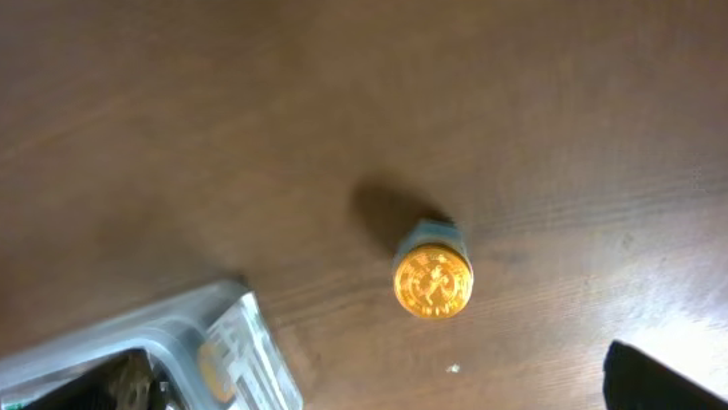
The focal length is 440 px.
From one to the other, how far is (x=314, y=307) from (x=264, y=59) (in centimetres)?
16.2

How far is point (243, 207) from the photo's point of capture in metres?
0.285

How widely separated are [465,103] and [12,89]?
1.002 ft

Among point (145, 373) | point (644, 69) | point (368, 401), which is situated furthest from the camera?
point (368, 401)

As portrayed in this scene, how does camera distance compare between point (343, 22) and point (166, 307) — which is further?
point (166, 307)

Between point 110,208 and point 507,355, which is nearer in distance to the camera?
point 507,355

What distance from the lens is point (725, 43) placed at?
0.725ft

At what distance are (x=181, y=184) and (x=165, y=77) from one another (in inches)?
2.71

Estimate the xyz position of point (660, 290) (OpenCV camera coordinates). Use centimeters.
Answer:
(17.3, 5.0, 25.1)

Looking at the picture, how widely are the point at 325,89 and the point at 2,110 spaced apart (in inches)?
9.26

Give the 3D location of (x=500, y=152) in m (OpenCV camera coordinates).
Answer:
(0.079, -0.030, 0.251)

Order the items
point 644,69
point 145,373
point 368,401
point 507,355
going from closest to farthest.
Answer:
1. point 145,373
2. point 644,69
3. point 507,355
4. point 368,401

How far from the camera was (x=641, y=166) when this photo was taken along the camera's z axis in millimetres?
239

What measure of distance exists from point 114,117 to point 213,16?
9.7 centimetres

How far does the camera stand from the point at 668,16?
22.3 cm

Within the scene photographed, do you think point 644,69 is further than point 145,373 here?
Yes

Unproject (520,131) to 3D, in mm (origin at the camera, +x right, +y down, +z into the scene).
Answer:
(89, -41, 247)

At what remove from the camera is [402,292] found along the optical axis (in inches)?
8.84

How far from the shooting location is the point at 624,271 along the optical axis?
25.3 centimetres

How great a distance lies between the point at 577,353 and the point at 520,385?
0.135 feet

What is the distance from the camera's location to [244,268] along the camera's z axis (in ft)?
0.968

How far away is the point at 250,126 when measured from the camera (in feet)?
0.896

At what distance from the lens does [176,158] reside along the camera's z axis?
0.939 ft
